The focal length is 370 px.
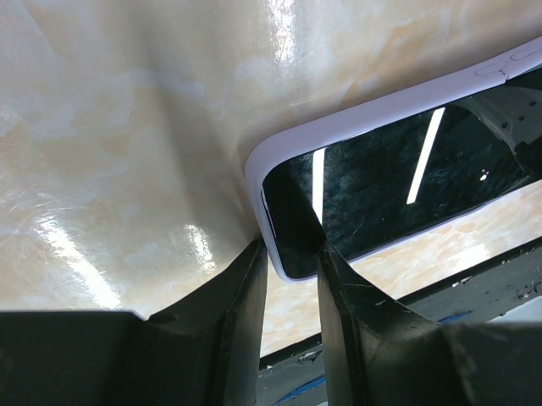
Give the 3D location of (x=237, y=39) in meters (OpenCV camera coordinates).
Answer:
(-0.008, -0.041, 0.092)

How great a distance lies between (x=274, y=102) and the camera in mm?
108

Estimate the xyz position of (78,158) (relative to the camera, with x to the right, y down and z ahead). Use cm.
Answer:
(-5.0, -1.2, 9.8)

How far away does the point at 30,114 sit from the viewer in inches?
3.42

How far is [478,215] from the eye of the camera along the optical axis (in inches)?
8.12

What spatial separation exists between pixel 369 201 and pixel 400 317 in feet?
0.232

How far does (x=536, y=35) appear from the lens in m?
0.127

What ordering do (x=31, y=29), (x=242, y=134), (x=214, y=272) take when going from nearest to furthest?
1. (x=31, y=29)
2. (x=242, y=134)
3. (x=214, y=272)

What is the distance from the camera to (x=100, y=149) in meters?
0.098

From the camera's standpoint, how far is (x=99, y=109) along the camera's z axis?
0.091 metres

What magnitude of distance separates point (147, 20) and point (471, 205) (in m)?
0.154

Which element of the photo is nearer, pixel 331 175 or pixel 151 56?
pixel 151 56

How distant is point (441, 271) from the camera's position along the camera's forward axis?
0.798ft

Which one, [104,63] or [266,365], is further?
[266,365]

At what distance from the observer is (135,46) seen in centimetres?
8.5

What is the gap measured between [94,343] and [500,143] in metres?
0.154

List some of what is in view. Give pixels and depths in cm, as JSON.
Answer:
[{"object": "lilac phone case", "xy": [364, 113], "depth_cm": 11.3}, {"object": "screen", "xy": [432, 161], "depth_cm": 13.3}]

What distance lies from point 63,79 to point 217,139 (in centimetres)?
4.1
